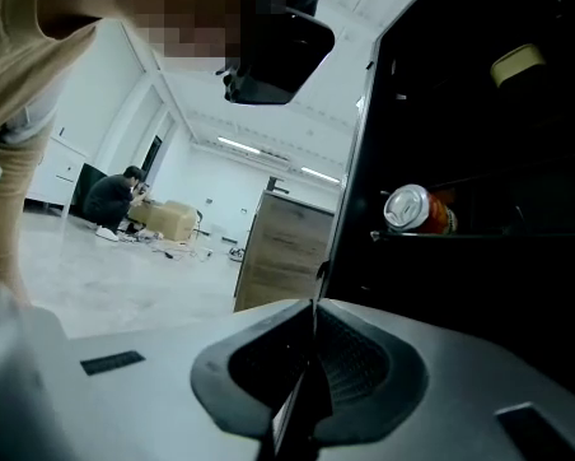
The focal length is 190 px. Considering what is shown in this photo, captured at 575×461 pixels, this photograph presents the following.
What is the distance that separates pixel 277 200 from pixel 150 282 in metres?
0.94

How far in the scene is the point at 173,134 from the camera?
2360mm

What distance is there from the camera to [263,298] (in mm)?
782

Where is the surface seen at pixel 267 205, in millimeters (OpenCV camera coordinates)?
(-81, -99, 773)

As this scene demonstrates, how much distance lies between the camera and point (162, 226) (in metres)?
2.07

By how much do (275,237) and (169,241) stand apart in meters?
1.83

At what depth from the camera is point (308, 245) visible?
82.7cm

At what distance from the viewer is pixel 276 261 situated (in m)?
0.79

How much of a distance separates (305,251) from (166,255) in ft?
4.57

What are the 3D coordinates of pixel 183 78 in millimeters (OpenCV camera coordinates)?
(-1235, -1615, 1659)

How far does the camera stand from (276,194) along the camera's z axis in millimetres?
784

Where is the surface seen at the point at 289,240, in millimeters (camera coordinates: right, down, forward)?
(7, 40, 803)

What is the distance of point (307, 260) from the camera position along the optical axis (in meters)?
0.83

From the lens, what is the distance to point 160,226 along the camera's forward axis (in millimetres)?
2067

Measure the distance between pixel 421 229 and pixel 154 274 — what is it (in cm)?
146.3

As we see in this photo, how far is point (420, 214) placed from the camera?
172mm
